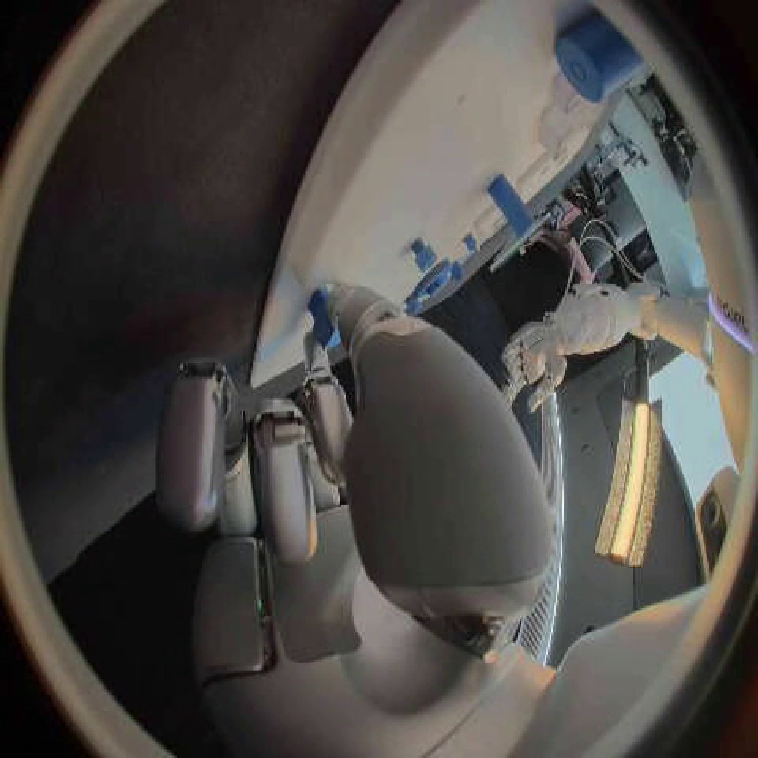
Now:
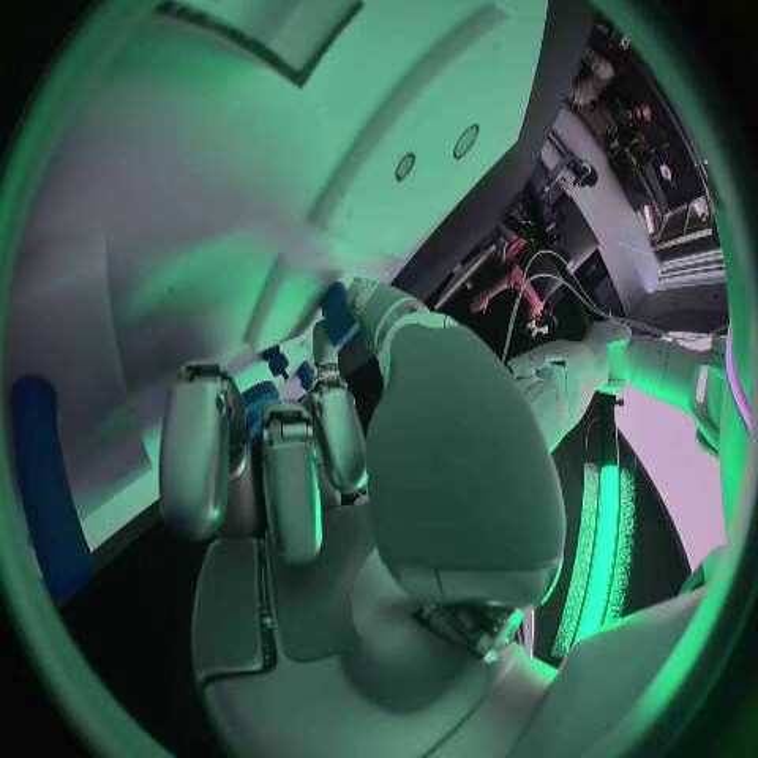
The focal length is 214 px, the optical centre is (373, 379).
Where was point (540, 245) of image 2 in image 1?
[592, 215]
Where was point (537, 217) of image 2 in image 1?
[589, 191]
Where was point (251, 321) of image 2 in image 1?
[484, 212]
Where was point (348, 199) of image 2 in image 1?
[531, 178]
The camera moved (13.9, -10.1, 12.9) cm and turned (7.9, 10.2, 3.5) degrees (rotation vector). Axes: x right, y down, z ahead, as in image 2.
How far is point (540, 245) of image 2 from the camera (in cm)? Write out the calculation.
In image 1: (592, 215)
Lens distortion: too large to triangulate
Depth ≈ 40.7 cm
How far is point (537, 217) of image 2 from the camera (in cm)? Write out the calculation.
In image 1: (589, 191)
Lens distortion: too large to triangulate
Depth ≈ 37.7 cm
